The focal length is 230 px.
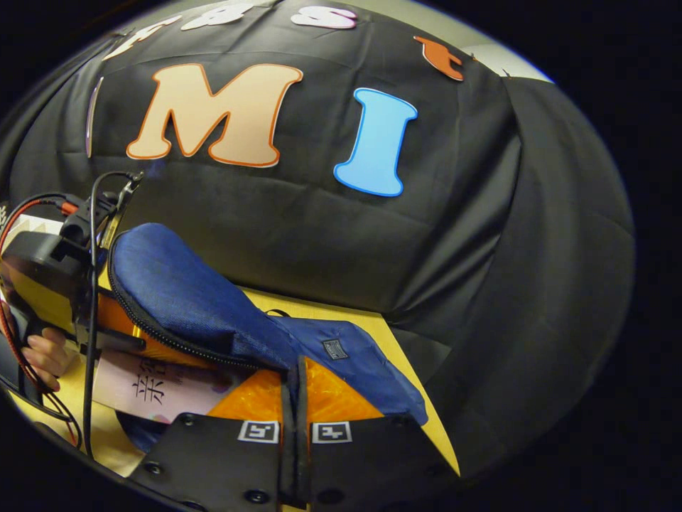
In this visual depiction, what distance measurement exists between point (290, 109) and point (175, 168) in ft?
0.953

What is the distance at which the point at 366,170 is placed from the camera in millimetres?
467

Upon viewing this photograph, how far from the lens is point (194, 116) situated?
32.1cm

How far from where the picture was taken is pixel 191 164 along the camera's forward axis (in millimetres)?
376

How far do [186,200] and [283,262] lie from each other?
0.280 m

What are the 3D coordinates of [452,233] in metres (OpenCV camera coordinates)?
(0.302, -0.068, 0.562)

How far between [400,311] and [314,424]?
0.594 m

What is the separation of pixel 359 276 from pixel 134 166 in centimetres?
64.1

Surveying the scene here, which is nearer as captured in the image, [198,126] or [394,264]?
[198,126]

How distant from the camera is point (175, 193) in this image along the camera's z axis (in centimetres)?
39.4

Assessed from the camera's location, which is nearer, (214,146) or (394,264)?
(214,146)

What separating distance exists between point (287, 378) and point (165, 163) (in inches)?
21.01

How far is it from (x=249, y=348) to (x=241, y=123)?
0.477m

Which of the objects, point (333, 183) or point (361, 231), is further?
point (361, 231)

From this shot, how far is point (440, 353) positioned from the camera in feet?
2.225

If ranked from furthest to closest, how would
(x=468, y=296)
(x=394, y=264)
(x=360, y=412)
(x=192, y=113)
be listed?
1. (x=468, y=296)
2. (x=394, y=264)
3. (x=192, y=113)
4. (x=360, y=412)

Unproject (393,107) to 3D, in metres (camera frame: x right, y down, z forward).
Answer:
(0.147, -0.398, 0.426)

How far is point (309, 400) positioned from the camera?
8.4cm

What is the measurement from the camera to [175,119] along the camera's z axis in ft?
1.000

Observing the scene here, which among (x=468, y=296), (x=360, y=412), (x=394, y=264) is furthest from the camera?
(x=468, y=296)

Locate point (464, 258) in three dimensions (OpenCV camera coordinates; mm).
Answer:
(359, 5, 592)

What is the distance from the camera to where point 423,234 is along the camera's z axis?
1.794ft

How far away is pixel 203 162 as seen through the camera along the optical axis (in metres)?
0.381
